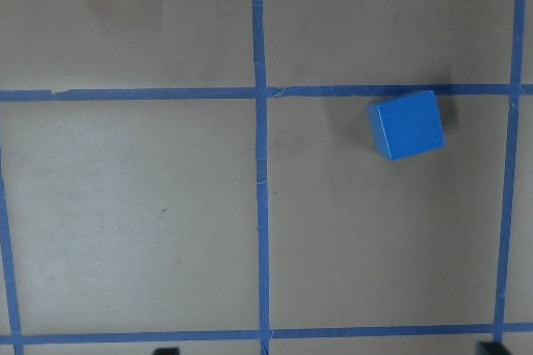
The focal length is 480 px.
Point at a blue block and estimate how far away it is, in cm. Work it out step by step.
Position in the image: (405, 121)
Opposite edges: (373, 134), (440, 117)
Apparent size = √((440 - 373)² + (134 - 117)²) = 69 px
Physical size ≈ 5.8 cm
Distance = focal length · physical size / apparent size = 480 · 5.8 / 69 = 40.3 cm
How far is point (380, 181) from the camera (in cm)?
46.4
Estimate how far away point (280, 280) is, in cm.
47.8
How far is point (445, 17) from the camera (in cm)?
44.0
